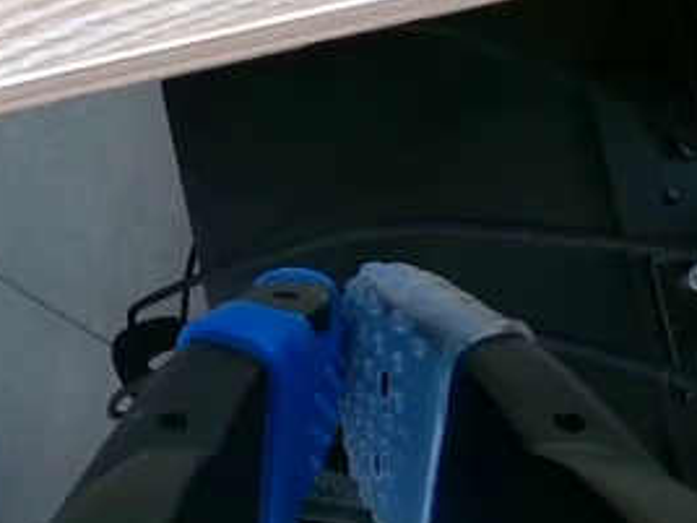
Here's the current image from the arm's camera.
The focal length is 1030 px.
need distance the spot at <180, 433> to the spot at <544, 180>
[mm]

319 mm.

From the viewpoint of this shot, is the spot at <180, 433> under 150 mm away?

Yes.

Where along the depth axis is the spot at <349, 222>, counting from the camera? [mm]

391 mm.

I'd like the distance from the camera to the spot at <544, 180>. [mm]

392 mm.

If I'm looking through this camera, how far away is the spot at <289, 162>? [mm]

390 mm.

distance from camera to the spot at <79, 386>? [mm]

888 mm.

